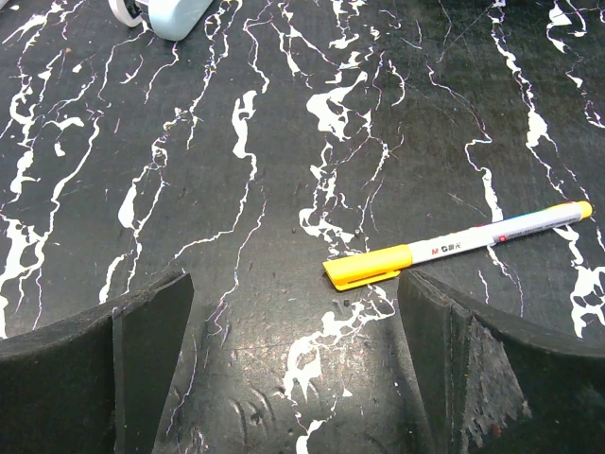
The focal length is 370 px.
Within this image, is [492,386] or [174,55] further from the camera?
[174,55]

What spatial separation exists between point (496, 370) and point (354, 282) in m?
0.10

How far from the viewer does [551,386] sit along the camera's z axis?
61mm

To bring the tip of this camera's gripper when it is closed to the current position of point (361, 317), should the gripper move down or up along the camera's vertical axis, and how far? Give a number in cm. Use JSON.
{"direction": "down", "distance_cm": 2.4}

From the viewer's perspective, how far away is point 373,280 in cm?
18.0

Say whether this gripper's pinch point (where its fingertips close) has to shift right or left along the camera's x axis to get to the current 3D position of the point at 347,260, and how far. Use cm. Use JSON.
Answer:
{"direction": "right", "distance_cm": 2.9}

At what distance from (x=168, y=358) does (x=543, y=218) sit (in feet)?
0.61

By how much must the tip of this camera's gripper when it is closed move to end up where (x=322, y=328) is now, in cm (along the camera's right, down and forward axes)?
(1.7, 2.9, 2.4)

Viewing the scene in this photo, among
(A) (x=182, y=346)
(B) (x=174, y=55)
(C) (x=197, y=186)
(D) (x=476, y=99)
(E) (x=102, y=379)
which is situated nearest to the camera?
(E) (x=102, y=379)

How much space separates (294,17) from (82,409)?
0.902ft

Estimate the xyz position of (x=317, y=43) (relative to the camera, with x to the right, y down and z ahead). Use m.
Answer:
(0.010, -0.129, 0.255)

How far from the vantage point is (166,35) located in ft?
0.82

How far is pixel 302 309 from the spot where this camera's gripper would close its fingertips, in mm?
36

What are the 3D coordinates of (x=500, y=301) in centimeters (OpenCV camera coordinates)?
(9.5, 3.4, 17.8)

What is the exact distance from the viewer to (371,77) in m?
0.24

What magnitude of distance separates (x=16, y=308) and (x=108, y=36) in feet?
0.64

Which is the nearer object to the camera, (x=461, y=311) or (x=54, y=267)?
(x=461, y=311)

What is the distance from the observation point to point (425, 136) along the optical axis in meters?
0.22

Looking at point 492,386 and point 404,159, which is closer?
point 492,386

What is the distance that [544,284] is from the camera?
18.1 cm

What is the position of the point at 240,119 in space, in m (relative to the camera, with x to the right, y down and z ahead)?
(-0.038, -0.068, 0.228)

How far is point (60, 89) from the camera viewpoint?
0.24 meters

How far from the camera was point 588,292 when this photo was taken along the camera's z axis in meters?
0.18

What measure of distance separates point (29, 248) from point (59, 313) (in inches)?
1.67

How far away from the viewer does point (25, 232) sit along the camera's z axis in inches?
7.76

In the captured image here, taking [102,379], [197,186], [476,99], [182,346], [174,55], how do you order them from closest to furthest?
[102,379], [182,346], [197,186], [476,99], [174,55]

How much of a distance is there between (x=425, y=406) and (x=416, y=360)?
1.5 cm
